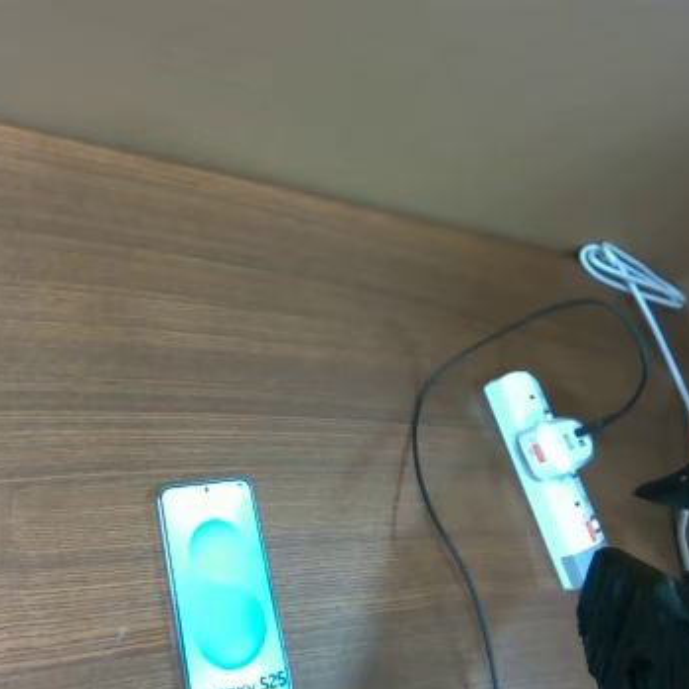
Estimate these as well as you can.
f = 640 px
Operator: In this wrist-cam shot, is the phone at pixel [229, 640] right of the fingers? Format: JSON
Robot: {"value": false}
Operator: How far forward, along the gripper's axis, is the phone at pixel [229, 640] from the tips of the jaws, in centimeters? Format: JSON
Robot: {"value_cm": 21.7}
